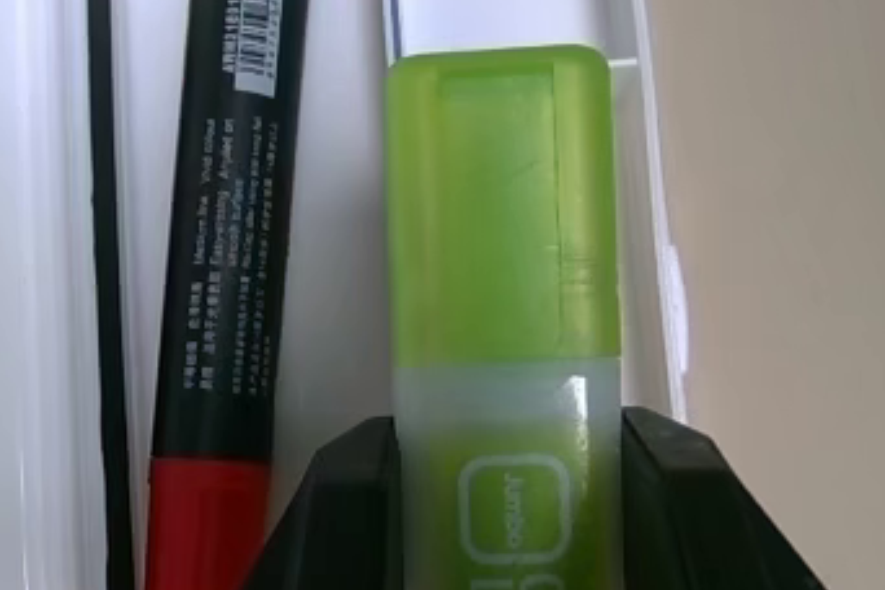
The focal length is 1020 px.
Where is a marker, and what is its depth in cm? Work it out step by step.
Position in the image: (218, 280)
Endpoints: (165, 265), (287, 275)
Span in pixels = sqrt((287 - 165)^2 + (275 - 265)^2) = 122 px
Real span: about 1.8 cm
Depth = focal length * real span / span in pixels = 1020 * 1.8 / 122 = 15.0 cm
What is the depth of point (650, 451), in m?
0.103
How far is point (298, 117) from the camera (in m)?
0.159
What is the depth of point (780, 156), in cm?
16.3
